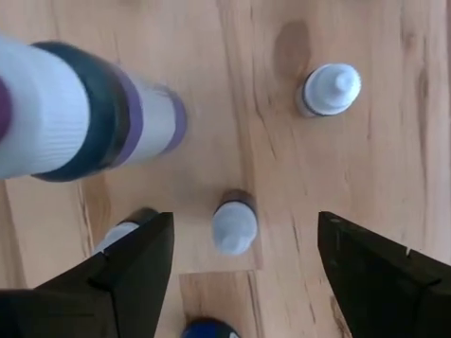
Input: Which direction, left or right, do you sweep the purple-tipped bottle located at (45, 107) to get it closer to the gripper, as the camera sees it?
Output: right
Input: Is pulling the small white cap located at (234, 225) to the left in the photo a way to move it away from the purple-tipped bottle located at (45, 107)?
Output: no
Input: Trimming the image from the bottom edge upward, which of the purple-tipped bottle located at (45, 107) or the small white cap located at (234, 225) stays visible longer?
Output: the purple-tipped bottle
